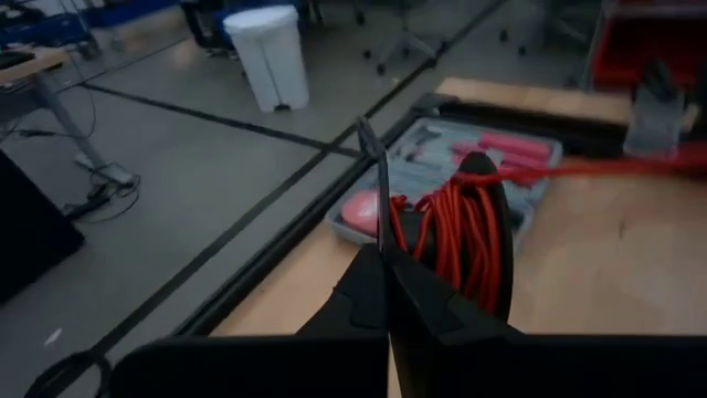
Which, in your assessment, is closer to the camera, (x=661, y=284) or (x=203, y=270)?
(x=661, y=284)

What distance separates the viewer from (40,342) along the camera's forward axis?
4.430 ft

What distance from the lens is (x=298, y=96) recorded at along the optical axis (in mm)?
2475

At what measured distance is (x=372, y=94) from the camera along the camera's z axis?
8.174 feet

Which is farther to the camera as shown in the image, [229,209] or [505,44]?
[505,44]

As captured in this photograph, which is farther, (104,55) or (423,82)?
(104,55)

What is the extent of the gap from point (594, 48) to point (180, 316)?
202.3 cm

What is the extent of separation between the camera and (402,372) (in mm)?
83

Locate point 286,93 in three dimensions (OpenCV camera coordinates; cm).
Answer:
(-47.4, -74.5, 244.9)

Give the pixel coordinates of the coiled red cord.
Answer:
[457,239]

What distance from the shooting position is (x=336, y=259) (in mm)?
399

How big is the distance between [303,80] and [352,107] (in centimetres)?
39.5

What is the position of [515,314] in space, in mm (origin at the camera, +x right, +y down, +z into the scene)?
(141, 100, 315)

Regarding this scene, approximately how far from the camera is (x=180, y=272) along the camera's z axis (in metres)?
1.51

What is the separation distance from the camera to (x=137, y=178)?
7.009ft

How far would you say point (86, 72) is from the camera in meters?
4.09

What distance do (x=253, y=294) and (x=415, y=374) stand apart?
33.7 cm

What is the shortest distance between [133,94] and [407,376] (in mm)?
3947
